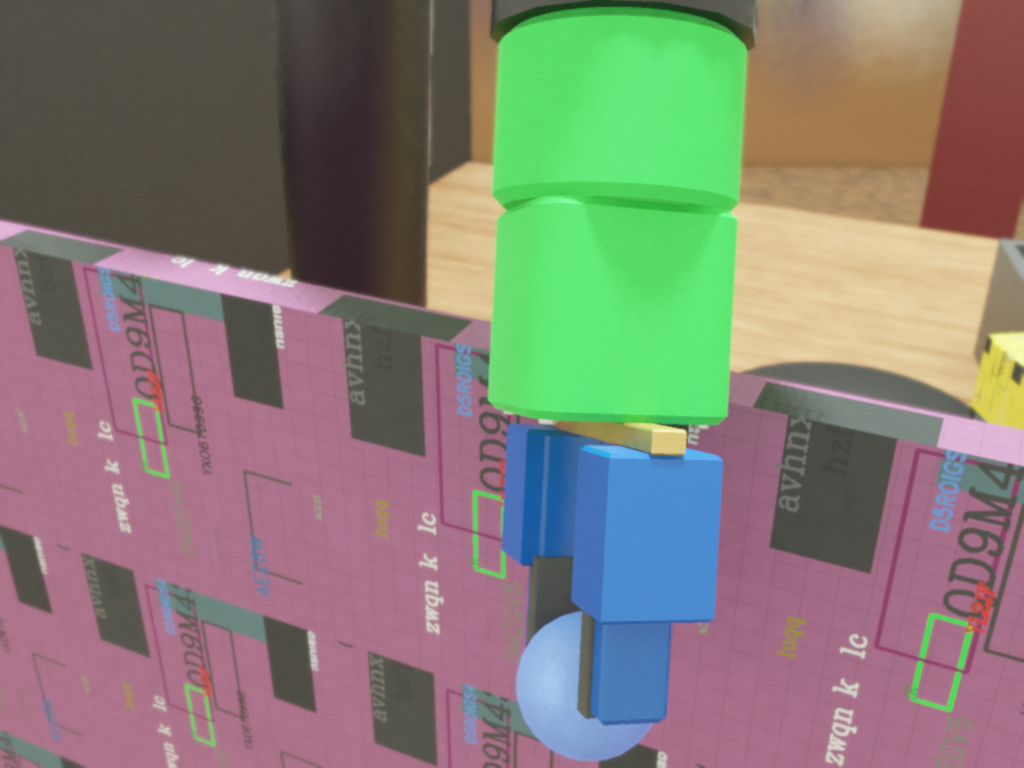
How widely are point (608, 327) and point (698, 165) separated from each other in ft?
0.150

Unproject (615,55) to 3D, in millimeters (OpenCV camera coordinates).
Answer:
(25, -79, 266)

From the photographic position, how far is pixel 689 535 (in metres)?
0.262

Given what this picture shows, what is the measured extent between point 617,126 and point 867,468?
0.411 ft

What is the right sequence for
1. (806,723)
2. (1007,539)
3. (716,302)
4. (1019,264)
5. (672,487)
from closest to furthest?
1. (672,487)
2. (716,302)
3. (1007,539)
4. (806,723)
5. (1019,264)

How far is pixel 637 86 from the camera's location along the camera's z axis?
26.7cm

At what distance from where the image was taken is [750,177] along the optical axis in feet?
13.322

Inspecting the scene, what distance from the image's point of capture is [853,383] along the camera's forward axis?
101.3cm

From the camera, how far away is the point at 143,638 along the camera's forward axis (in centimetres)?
51.1

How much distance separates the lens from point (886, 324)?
45.33 inches

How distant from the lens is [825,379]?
1018 millimetres

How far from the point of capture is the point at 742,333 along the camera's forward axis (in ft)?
3.711

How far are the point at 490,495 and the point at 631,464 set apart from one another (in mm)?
131

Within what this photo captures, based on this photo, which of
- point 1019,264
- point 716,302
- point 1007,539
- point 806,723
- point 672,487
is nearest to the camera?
point 672,487

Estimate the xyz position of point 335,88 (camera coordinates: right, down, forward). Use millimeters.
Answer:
(-76, -128, 479)

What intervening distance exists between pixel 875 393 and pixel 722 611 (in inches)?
27.29

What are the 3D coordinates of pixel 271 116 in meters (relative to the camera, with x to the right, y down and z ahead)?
(-0.258, -0.287, 1.185)

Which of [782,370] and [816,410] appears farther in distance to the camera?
[782,370]

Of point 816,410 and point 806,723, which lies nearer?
point 816,410

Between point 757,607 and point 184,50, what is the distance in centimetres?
88.0

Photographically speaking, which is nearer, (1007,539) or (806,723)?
(1007,539)

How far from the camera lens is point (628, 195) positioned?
270 mm
